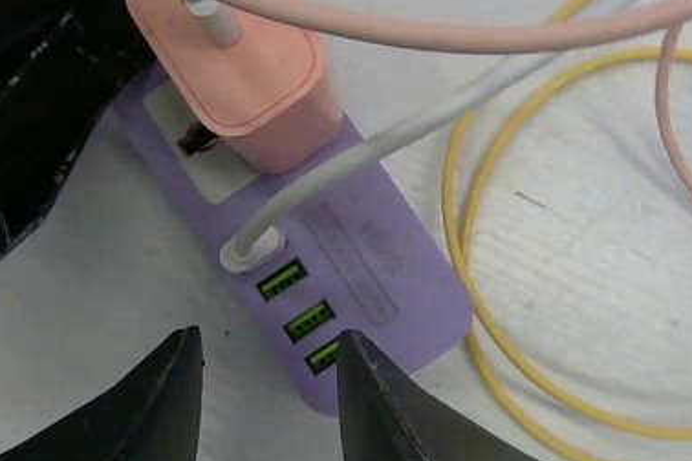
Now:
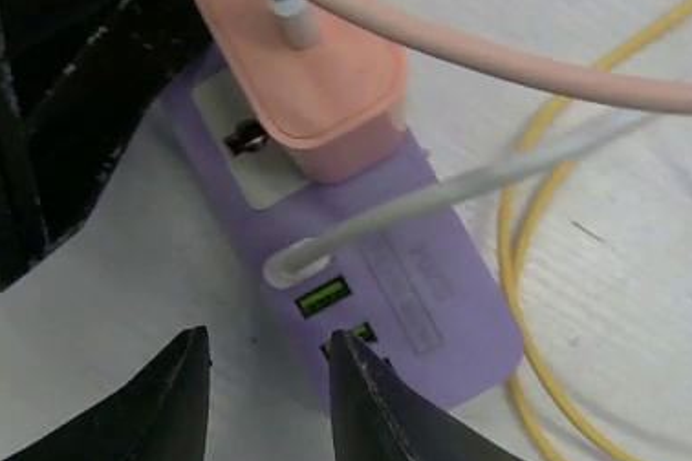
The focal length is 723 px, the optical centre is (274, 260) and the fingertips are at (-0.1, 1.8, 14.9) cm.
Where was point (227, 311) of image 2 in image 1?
[198, 305]
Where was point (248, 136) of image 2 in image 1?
[201, 138]
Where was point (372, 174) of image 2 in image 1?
[315, 160]
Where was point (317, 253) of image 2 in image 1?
[261, 228]
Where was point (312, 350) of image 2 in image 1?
[278, 333]
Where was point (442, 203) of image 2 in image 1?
[363, 165]
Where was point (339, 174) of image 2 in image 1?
[285, 163]
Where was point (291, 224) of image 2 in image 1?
[245, 213]
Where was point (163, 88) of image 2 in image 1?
[114, 98]
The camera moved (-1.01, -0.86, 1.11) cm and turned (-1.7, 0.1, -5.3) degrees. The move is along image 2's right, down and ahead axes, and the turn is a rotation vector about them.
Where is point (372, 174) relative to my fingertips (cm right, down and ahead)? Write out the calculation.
Match in image 1: (315, 160)
Lens distortion: small
Without the rotation = (315, 160) rotated by (1.7, -0.1, 5.3) degrees = (324, 142)
Shift in x = 324 - 372 = -48 px
Pixels from centre = 324 - 274 = 50 px
Depth = (focal length × move right - pixels from centre × move ahead) / shift = (723 × (-1.01) - 50 × 1.11) / (-48) = (-730.23 - 55.5) / (-48) = -785.73 / (-48) = 16.4 cm
Right of the camera = (x - centre x) × depth / focal length = (372 - 274) × 16.4 / 723 = 2.2 cm
Down from the camera = (y - centre y) × depth / focal length = (174 - 260) × 16.4 / 723 = -2.0 cm
Offset = (right, down, depth) - fingertips = (2.2, -2.0, 16.4) - (-0.1, 1.8, 14.9) = (2.3, -3.8, 1.5) cm
Between the fingers? no
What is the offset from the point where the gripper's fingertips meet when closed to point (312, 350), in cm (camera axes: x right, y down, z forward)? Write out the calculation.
Match in image 1: (278, 333)
Lens distortion: small
Without the rotation = (278, 333) rotated by (1.7, -0.1, 5.3) degrees = (271, 311)
Shift in x = 271 - 312 = -41 px
Pixels from centre = 271 - 274 = -3 px
Depth = (focal length × move right - pixels from centre × move ahead) / shift = (723 × (-1.01) - (-3) × 1.11) / (-41) = (-730.23 - (-3.33)) / (-41) = -726.9 / (-41) = 17.7 cm
Right of the camera = (x - centre x) × depth / focal length = (312 - 274) × 17.7 / 723 = 0.9 cm
Down from the camera = (y - centre y) × depth / focal length = (350 - 260) × 17.7 / 723 = 2.2 cm
Offset = (right, down, depth) - fingertips = (0.9, 2.2, 17.7) - (-0.1, 1.8, 14.9) = (1.0, 0.4, 2.8) cm
Between the fingers? no
